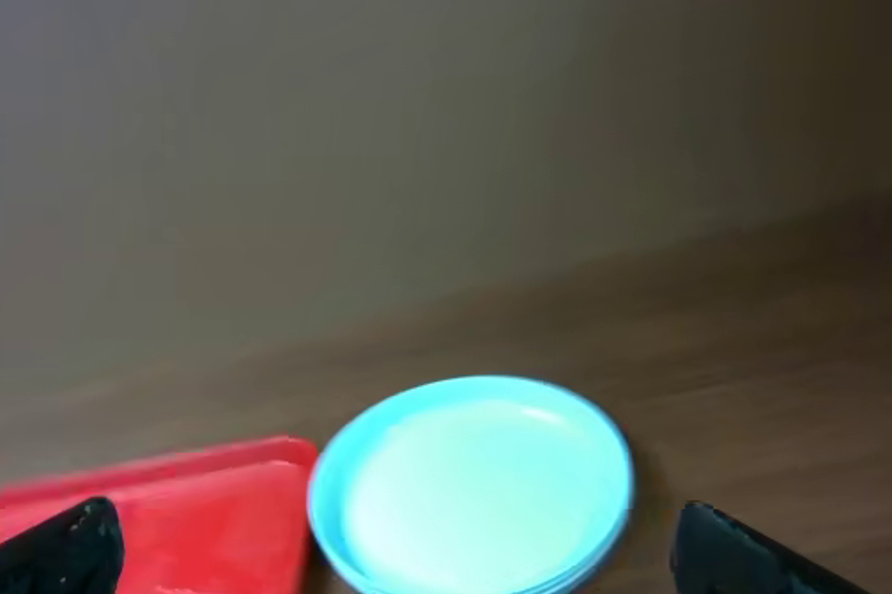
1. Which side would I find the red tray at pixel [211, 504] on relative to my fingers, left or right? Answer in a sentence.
With respect to the fingers, the red tray is located on the left.
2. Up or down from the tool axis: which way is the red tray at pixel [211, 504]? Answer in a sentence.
To aim directly at the red tray at pixel [211, 504], the end effector must shift, in its own frame, down.
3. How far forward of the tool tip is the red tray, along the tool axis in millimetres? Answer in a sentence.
To be level with the red tray, the gripper must still advance 240 millimetres.
